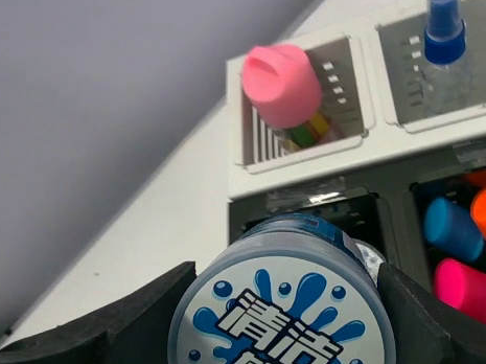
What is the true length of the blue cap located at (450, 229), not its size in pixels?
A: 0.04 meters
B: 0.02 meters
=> A
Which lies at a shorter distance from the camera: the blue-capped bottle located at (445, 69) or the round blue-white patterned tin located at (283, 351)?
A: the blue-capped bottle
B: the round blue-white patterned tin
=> B
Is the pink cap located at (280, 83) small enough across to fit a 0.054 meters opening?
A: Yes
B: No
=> A
